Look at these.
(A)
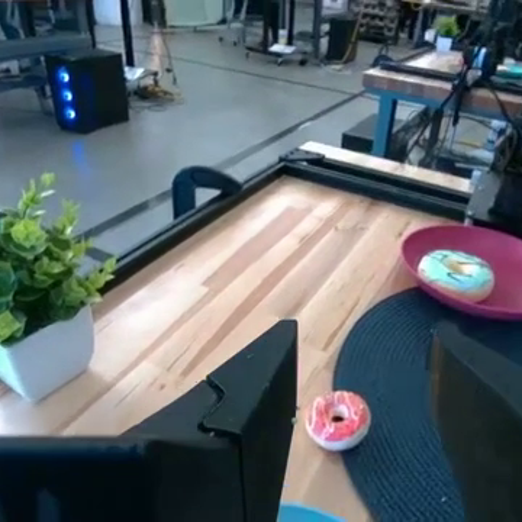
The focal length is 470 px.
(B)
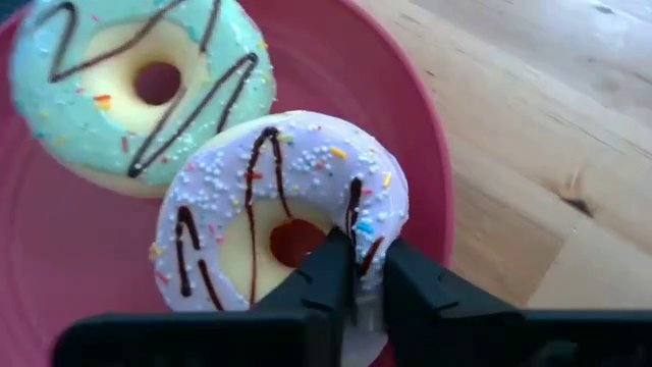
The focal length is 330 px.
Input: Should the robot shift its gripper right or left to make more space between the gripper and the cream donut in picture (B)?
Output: right
